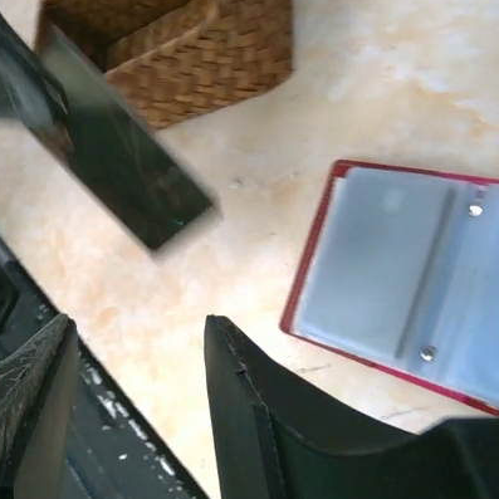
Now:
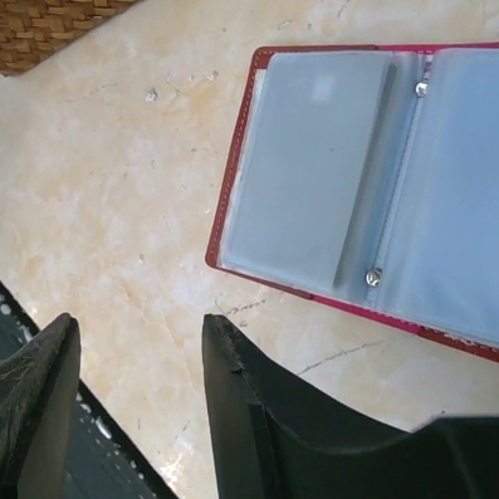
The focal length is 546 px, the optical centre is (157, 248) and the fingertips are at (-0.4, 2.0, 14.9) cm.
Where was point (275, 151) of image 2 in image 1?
[349, 244]
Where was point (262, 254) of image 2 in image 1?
[332, 326]
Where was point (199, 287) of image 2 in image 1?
[270, 348]
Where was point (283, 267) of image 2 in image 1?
[351, 338]
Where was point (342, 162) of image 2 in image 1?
[406, 260]
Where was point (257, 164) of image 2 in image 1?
[332, 252]
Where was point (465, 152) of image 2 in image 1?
out of view
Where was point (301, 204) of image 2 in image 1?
[369, 289]
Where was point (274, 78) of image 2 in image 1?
[351, 186]
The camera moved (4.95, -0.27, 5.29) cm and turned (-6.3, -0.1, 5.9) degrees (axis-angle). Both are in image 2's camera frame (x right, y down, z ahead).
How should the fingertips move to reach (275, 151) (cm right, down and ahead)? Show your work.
Match in image 1: (349, 244)
Lens distortion: small
Without the rotation = (349, 244) rotated by (6.3, 0.1, -5.9) degrees = (347, 164)
Shift in x = 347 - 275 = 72 px
Pixels from centre = 347 - 157 = 190 px
Depth = (focal length × move right - pixels from centre × move ahead) / shift = (546 × 4.95 - 190 × 5.29) / 72 = (2702.7 - 1005.1) / 72 = 1697.6 / 72 = 23.6 cm
Right of the camera = (x - centre x) × depth / focal length = (275 - 157) × 23.6 / 546 = 5.1 cm
Down from the camera = (y - centre y) × depth / focal length = (151 - 248) × 23.6 / 546 = -4.2 cm
Offset = (right, down, depth) - fingertips = (5.1, -4.2, 23.6) - (-0.4, 2.0, 14.9) = (5.5, -6.2, 8.7) cm
Would closing now pinch that exact spot? no
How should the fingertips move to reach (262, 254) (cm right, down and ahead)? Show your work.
Match in image 1: (332, 326)
Lens distortion: small
Without the rotation = (332, 326) rotated by (6.3, 0.1, -5.9) degrees = (336, 247)
Shift in x = 336 - 262 = 74 px
Pixels from centre = 336 - 157 = 179 px
Depth = (focal length × move right - pixels from centre × move ahead) / shift = (546 × 4.95 - 179 × 5.29) / 74 = (2702.7 - 946.91) / 74 = 1755.79 / 74 = 23.7 cm
Right of the camera = (x - centre x) × depth / focal length = (262 - 157) × 23.7 / 546 = 4.6 cm
Down from the camera = (y - centre y) × depth / focal length = (254 - 248) × 23.7 / 546 = 0.3 cm
Offset = (right, down, depth) - fingertips = (4.6, 0.3, 23.7) - (-0.4, 2.0, 14.9) = (5.0, -1.7, 8.8) cm
Would closing now pinch that exact spot? no
